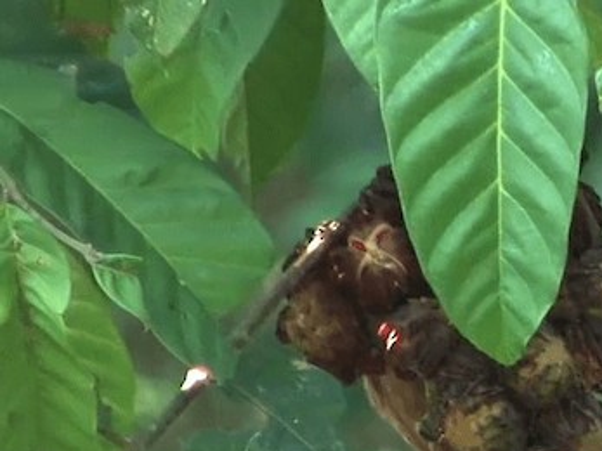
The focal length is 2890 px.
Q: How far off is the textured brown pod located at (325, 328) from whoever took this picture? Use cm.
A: 102.7 centimetres
